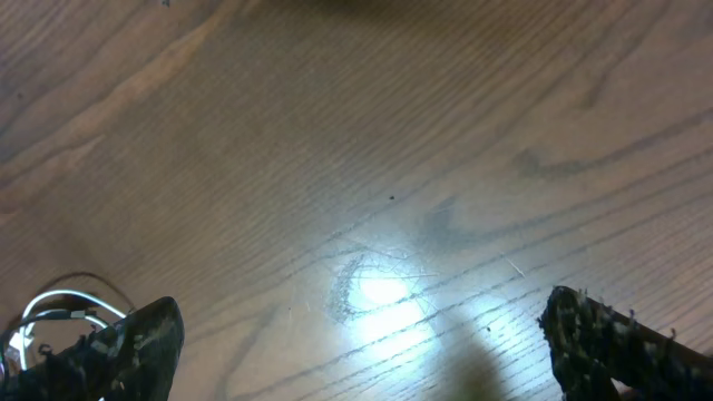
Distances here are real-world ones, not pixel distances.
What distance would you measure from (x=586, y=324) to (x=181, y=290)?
0.288 meters

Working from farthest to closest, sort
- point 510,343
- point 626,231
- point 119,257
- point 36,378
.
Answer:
point 119,257
point 510,343
point 626,231
point 36,378

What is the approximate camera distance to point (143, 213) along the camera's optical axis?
279 mm

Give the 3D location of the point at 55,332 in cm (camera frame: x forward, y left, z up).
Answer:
(31.2, 26.0, -11.7)

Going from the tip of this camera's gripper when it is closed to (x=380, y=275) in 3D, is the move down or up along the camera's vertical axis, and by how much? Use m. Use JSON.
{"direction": "down", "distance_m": 0.022}

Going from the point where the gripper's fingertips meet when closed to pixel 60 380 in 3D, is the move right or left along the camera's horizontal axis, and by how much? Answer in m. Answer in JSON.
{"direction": "left", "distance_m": 0.050}

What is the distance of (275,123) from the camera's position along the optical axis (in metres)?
0.253

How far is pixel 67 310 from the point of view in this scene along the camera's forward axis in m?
0.306

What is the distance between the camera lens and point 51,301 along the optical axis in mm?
306

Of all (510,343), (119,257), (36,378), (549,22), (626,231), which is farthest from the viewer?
(119,257)

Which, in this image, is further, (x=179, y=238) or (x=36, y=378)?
(x=179, y=238)

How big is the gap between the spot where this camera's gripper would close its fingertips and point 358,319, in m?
0.192

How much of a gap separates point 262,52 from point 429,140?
12.8 cm

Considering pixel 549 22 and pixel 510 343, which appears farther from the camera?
pixel 510 343

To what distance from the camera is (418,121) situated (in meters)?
0.242

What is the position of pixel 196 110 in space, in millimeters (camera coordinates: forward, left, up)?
(257, 112, 63)

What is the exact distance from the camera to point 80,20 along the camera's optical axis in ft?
0.827

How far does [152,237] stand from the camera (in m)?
0.282

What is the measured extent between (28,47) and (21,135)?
0.066 meters

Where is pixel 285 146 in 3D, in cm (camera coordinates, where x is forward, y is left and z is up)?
(25.5, 4.8, 3.7)

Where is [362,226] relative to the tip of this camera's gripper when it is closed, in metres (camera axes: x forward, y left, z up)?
(0.167, -0.007, 0.015)

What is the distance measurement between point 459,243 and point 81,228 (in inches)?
11.61

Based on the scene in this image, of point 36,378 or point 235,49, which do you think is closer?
point 36,378

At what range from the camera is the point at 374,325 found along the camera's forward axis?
0.278 metres

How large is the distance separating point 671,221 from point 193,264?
342 mm

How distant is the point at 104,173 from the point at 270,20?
0.172 metres

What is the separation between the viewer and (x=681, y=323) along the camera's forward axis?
0.820 feet
